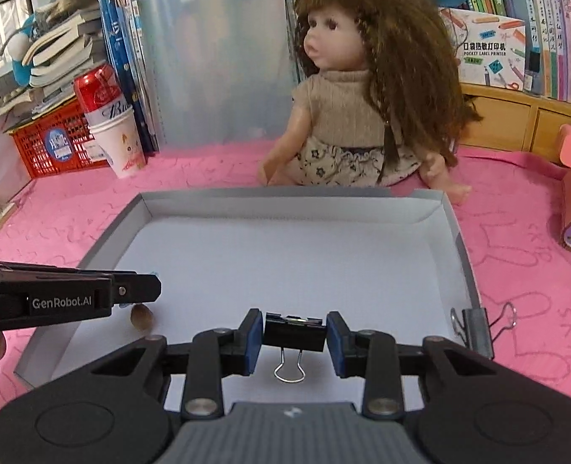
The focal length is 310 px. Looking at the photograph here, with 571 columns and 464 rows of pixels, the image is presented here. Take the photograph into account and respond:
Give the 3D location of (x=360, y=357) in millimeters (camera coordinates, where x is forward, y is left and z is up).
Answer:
(91, -23, -39)

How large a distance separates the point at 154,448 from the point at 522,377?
8.2 cm

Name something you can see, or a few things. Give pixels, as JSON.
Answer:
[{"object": "books", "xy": [570, 38]}]

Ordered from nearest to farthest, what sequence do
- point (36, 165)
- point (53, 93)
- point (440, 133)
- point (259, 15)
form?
point (440, 133)
point (259, 15)
point (53, 93)
point (36, 165)

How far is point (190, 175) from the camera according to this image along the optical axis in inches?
15.89

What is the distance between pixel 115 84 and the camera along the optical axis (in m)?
0.363

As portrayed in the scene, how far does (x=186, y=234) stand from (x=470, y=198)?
11.38 inches

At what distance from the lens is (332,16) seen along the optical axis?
22.5cm

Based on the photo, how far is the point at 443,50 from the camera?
20.2 cm

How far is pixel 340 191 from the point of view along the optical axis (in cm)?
26.5

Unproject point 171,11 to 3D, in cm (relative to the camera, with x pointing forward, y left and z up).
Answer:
(34.7, 16.6, 31.8)

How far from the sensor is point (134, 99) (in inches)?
16.66

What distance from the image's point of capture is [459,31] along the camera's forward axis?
0.272 meters

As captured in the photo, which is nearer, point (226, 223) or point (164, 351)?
point (164, 351)

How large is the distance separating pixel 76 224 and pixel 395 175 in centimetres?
40.0

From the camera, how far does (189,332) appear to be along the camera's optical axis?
207 mm

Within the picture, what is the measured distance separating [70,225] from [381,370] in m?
0.437

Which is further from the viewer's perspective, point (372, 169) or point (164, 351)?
point (372, 169)
